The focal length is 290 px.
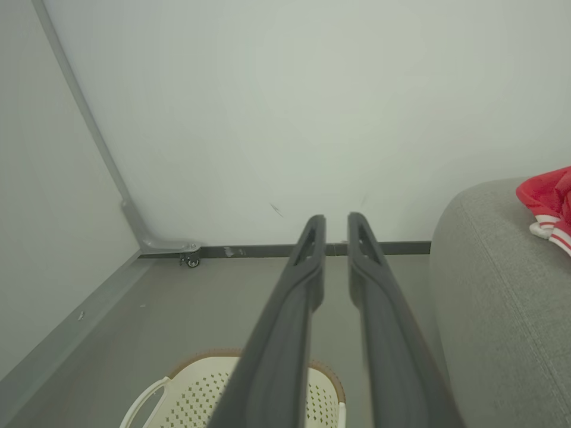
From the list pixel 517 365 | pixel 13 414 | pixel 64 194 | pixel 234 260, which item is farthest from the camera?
pixel 234 260

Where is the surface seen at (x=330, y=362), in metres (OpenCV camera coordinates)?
(0.098, 0.326, 0.614)

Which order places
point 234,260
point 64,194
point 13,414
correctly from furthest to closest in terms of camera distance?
point 234,260 → point 64,194 → point 13,414

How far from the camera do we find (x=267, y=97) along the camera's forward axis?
0.75m

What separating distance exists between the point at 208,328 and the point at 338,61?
2.380ft

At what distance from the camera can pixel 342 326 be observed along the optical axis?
0.70 meters

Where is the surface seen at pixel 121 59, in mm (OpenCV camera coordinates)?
(-416, -394, 819)

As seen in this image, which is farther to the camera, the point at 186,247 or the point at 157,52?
the point at 186,247

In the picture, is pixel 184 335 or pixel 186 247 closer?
pixel 184 335

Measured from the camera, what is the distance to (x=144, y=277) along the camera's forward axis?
1.04 metres

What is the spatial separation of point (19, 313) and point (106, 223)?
0.32 meters

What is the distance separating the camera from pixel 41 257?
757 millimetres

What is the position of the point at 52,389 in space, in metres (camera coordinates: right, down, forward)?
(-0.555, 0.418, 0.709)

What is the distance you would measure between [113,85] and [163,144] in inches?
7.39

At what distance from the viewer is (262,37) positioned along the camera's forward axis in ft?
2.26

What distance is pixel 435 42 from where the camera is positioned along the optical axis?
1.909 ft

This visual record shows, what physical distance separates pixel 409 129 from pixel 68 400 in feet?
3.31

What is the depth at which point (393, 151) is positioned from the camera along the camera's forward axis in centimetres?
71.8

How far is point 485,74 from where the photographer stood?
0.58 meters

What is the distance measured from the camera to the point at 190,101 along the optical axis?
820 millimetres

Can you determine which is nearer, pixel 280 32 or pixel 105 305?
pixel 280 32

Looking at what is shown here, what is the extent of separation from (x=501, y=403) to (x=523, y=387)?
30mm

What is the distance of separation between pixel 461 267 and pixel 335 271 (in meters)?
0.50
